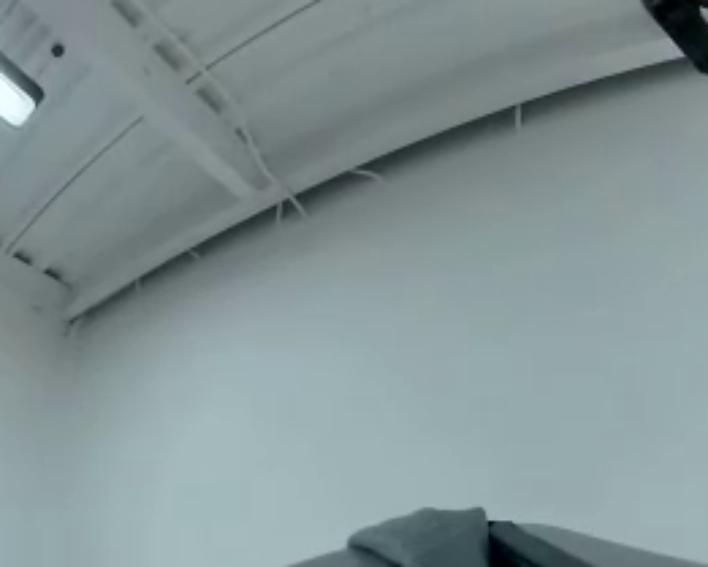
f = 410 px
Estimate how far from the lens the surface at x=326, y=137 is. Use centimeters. 179.5
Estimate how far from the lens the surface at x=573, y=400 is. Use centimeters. 94.2
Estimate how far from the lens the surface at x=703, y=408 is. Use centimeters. 73.2
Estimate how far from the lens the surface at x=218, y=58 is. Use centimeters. 154.6
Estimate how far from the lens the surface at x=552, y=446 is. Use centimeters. 92.0
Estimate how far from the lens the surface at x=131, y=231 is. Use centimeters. 238.8
